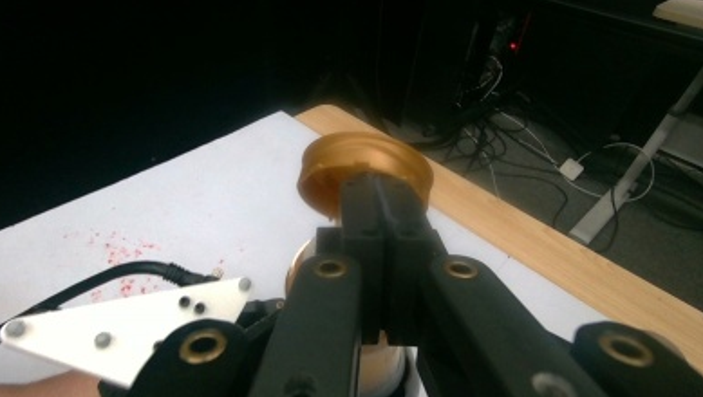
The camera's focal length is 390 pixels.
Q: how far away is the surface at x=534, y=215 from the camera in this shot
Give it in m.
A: 1.479
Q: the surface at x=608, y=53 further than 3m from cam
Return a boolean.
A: false
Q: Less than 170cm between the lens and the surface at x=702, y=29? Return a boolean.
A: true
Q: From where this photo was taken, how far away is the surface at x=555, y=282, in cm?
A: 43.0
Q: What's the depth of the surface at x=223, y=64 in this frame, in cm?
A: 101.5
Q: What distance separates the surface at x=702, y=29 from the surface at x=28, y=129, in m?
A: 1.388
